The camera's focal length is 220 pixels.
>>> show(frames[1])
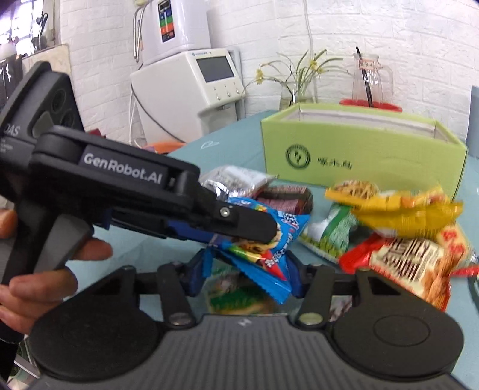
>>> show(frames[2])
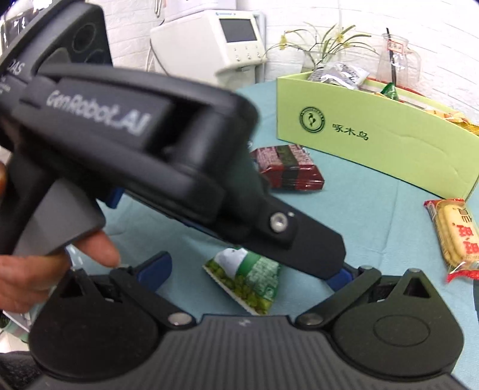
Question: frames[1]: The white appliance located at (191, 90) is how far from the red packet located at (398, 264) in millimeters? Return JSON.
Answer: {"answer_mm": 742}

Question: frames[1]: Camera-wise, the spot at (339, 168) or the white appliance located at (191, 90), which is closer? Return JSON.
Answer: {"answer": "spot at (339, 168)"}

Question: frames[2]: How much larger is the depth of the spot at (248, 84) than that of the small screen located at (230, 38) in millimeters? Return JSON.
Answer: {"answer_mm": 212}

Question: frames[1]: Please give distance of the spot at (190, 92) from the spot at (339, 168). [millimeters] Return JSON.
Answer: {"answer_mm": 612}

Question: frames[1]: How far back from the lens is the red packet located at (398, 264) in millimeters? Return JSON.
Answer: {"answer_mm": 137}

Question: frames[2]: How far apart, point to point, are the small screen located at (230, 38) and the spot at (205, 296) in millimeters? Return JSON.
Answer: {"answer_mm": 741}

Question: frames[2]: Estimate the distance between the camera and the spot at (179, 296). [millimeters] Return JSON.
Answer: {"answer_mm": 139}

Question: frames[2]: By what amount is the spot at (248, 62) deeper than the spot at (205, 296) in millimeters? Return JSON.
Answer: {"answer_mm": 527}

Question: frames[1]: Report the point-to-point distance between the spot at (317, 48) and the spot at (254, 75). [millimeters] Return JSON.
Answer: {"answer_mm": 273}

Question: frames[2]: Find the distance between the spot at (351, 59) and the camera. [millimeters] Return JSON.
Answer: {"answer_mm": 556}

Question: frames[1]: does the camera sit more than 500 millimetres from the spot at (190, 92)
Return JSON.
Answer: {"answer": true}

